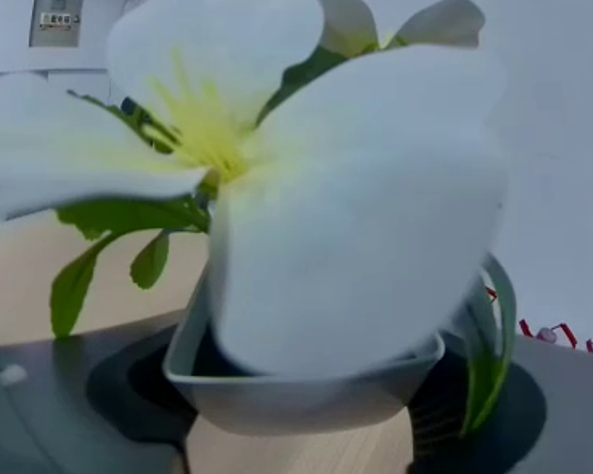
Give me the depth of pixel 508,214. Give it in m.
0.62 m.
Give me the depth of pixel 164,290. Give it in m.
0.35 m.
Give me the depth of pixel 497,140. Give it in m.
0.56 m.
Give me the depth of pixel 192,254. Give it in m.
0.44 m.
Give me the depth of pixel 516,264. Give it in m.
0.65 m.
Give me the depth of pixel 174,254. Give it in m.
0.43 m.
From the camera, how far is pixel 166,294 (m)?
0.34 m.
